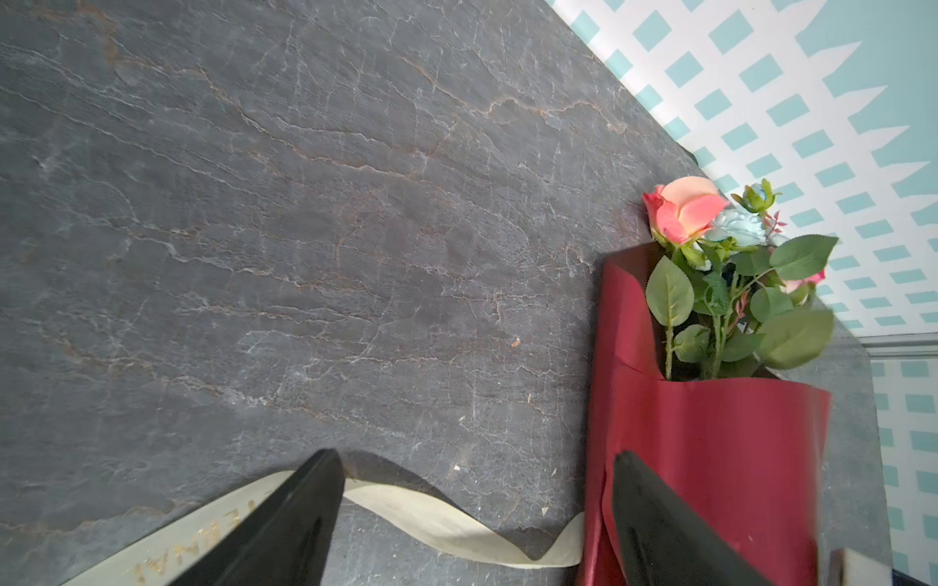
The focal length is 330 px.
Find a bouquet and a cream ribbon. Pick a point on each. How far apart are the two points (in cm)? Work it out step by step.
Bouquet: at (734, 279), depth ≈ 34.4 cm
Cream ribbon: at (151, 562), depth ≈ 14.3 cm
Gap across the image ≈ 42.9 cm
Depth gap = 34.4 − 14.3 = 20.1 cm
Distance = √(gap across the image² + depth gap²) = √(42.9² + 20.1²) = 47.4 cm
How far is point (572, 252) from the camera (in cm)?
30.0
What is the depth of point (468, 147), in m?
0.269
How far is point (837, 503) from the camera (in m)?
0.438
